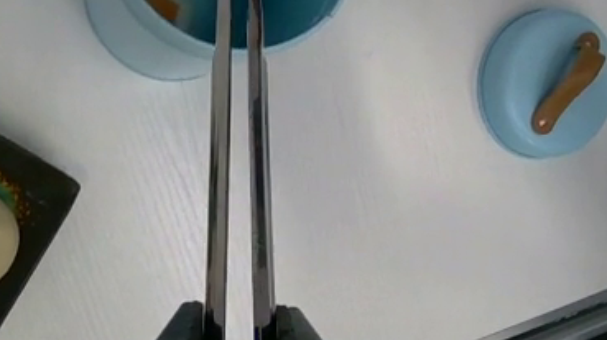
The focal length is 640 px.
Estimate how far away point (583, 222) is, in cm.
51.5
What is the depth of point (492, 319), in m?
0.50
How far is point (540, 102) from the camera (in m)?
0.46
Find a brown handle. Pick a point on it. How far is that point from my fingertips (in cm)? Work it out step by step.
Where the fingertips would meet: at (245, 319), depth ≈ 14.9 cm
Brown handle: at (589, 64), depth ≈ 44.5 cm
Forward = object depth − fingertip depth = 44.5 − 14.9 = 29.6 cm
Right of the fingertips ≈ 23.6 cm
Down from the fingertips ≈ -13.9 cm
Straight-line distance = √(forward² + right² + down²) = √(29.6² + 23.6² + (-13.9)²) = 40.3 cm
